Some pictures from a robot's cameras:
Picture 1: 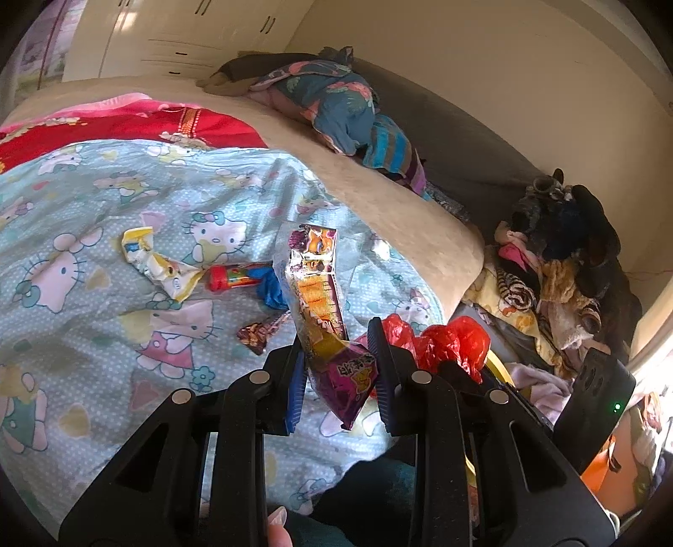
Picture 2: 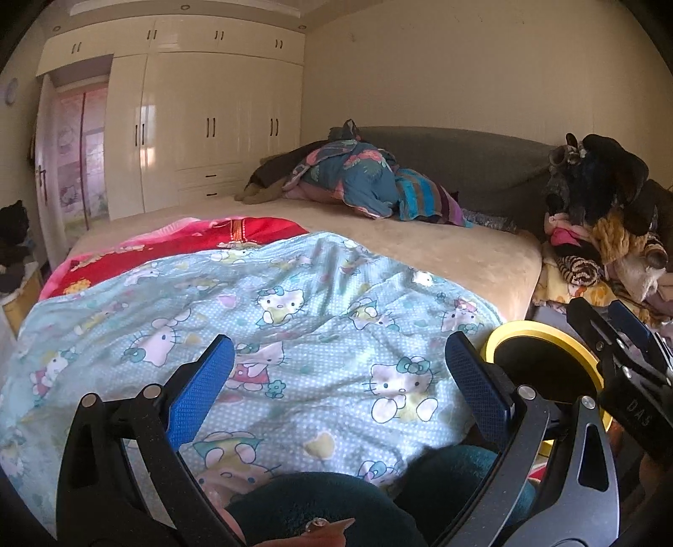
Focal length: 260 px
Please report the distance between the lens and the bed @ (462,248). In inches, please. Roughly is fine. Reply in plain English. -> Looking through the camera, the bed @ (462,248) is about 34 in away.
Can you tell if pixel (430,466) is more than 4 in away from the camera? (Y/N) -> Y.
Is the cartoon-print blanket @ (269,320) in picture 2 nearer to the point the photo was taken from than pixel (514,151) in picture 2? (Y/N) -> Y.
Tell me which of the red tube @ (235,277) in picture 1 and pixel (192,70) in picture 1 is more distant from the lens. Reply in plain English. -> Comparing pixel (192,70) in picture 1 and the red tube @ (235,277) in picture 1, the more distant object is pixel (192,70) in picture 1.
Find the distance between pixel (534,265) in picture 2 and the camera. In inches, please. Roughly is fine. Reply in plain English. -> In camera coordinates, pixel (534,265) in picture 2 has a depth of 32 in.
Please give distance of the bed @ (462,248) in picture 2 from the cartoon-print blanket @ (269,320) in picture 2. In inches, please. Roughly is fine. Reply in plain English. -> The estimated distance from the cartoon-print blanket @ (269,320) in picture 2 to the bed @ (462,248) in picture 2 is 29 in.
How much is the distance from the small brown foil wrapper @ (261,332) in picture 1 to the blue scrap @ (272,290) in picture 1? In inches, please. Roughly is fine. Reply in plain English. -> The small brown foil wrapper @ (261,332) in picture 1 and the blue scrap @ (272,290) in picture 1 are 2 in apart.
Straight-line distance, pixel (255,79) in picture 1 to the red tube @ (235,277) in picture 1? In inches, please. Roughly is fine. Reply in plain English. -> The direct distance between pixel (255,79) in picture 1 and the red tube @ (235,277) in picture 1 works out to 56 in.
